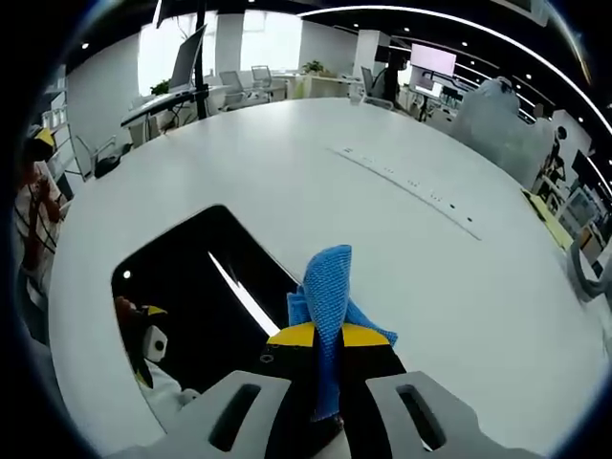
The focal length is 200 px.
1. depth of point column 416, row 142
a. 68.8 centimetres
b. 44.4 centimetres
b
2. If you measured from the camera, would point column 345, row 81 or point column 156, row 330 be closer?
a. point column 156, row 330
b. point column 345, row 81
a
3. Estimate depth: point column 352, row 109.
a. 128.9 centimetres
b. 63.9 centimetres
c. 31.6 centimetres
b
